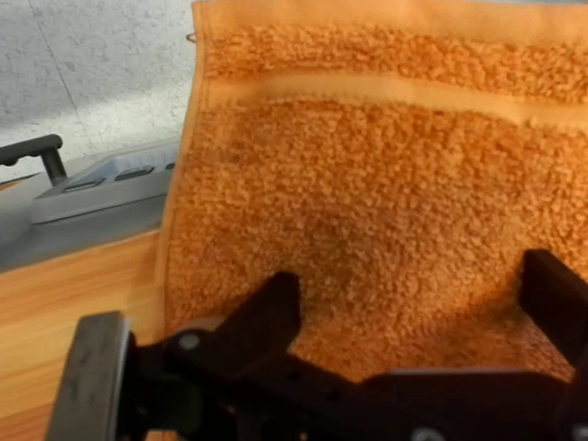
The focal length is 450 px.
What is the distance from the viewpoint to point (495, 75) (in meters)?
0.127

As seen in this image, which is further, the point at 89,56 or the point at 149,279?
the point at 89,56

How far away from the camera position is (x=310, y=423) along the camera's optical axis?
0.076 metres

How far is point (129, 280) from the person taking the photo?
0.468ft

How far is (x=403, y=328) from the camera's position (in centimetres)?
13.5

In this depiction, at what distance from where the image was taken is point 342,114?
12.7 centimetres

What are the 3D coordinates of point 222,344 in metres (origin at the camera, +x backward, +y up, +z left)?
(-0.102, -0.028, 0.016)

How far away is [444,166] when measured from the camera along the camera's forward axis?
0.126m

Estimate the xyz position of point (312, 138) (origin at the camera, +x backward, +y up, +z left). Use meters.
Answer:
(-0.129, 0.024, -0.005)

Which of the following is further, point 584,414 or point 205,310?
point 205,310

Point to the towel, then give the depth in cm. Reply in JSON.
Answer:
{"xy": [378, 190], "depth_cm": 12.8}

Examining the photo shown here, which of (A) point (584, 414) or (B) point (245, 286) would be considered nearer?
(A) point (584, 414)

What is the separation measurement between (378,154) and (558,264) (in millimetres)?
60

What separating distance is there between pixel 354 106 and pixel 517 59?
0.163ft

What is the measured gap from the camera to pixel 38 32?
2.083 ft

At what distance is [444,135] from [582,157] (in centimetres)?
4.1

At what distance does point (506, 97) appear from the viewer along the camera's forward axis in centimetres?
12.8

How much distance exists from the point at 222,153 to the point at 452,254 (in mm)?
74
